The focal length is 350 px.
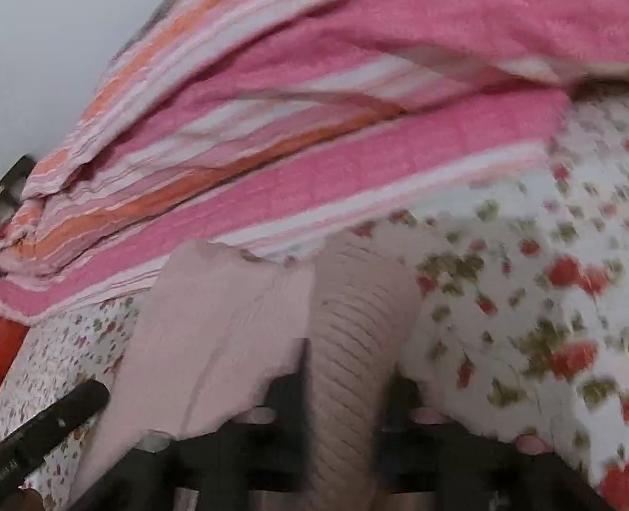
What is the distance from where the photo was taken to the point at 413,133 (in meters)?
0.242

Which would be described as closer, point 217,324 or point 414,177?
point 217,324

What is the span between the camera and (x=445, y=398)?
0.131 m

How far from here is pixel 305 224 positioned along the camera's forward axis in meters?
0.261

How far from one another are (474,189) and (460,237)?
0.040 metres

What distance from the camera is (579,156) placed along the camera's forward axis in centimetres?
17.0

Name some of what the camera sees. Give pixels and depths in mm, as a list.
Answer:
- floral sheet (616, 301): 108 mm

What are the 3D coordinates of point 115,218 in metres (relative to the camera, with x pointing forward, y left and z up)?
(0.416, 0.275, 0.052)

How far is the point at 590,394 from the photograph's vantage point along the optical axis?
93 millimetres

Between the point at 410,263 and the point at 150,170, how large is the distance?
0.292m

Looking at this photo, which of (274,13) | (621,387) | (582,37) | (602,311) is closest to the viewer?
(621,387)

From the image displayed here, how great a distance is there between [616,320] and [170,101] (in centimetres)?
36.6

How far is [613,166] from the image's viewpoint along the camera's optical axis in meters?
0.149

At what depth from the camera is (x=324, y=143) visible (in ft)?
0.953

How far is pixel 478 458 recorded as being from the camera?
63 millimetres

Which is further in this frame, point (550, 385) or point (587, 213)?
point (587, 213)

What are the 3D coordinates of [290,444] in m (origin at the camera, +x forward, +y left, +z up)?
(0.078, 0.007, -0.048)

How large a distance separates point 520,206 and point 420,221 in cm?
6.4
